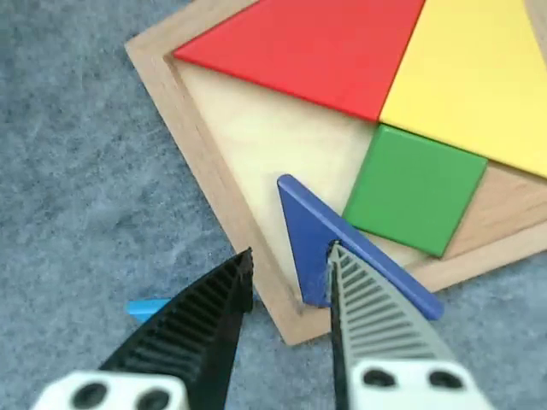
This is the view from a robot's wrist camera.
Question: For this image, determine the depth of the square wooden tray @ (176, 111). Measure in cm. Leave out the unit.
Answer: 12.7

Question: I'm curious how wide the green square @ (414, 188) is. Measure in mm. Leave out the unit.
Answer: 35

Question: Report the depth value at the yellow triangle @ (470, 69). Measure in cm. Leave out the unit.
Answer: 11.4

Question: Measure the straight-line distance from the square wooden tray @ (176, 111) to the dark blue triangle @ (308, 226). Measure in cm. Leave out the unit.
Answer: 5.8

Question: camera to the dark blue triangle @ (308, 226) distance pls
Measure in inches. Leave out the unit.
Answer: 5.1

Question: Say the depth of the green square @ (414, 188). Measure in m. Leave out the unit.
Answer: 0.124

